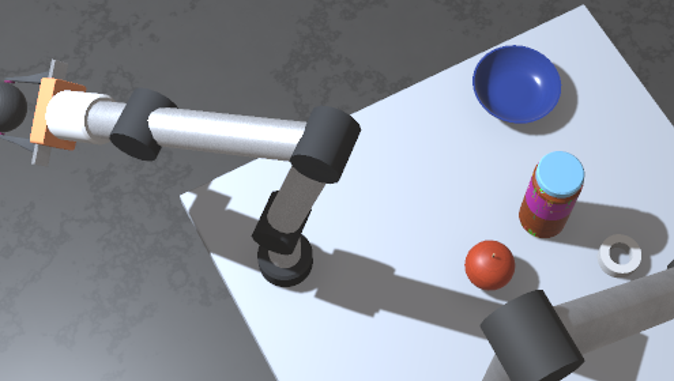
the bowl at (516, 85) depth (from camera) ... 1.65 meters
the ball at (0, 106) z-depth ... 1.40 meters
the jar at (552, 193) camera depth ... 1.43 meters
the surface at (489, 285) observed depth ... 1.48 meters
the surface at (503, 49) z-depth ... 1.64 meters
point-to-point distance the ball at (0, 106)–the jar at (552, 193) ... 0.67 meters
